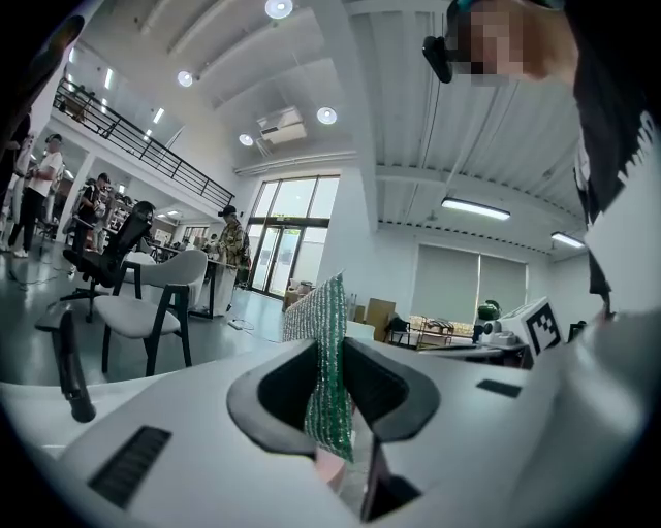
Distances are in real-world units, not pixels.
Please compute the straight-line distance between the spot at pixel <444, 261> and the spot at pixel <451, 291>. 0.74 m
Could you estimate how far the spot at pixel <444, 261> is from the camera? 3.27 m
depth of the spot at pixel <313, 221> 4.59 m
please estimate depth for the spot at pixel <453, 266> 3.18 m
Please report the distance between the lens and the spot at pixel <451, 291>. 3.08 m
distance camera the spot at pixel <219, 229> 5.29 m
Work out which of the spot at pixel <372, 127> and the spot at pixel <303, 249> is closer to the camera. the spot at pixel <372, 127>
